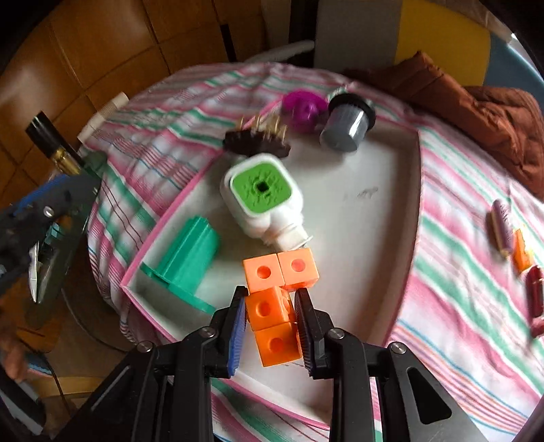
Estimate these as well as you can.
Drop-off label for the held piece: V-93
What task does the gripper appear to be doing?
It seems to be picking up or putting down an orange object at a bin of mixed items.
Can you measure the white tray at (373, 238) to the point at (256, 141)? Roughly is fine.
0.13 metres.
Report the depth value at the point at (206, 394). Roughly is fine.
0.05 metres.
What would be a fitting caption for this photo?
A gripper holds an orange piece over a bin of colorful objects on a striped cover.
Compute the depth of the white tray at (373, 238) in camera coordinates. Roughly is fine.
0.16 metres.
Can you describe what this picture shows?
A black gripper holds an orange blocky piece above a pale bin with green, white, purple and dark objects in it, all resting on a striped cloth with a few small items to the right.
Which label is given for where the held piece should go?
V-93
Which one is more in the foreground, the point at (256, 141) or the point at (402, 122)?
The point at (256, 141).
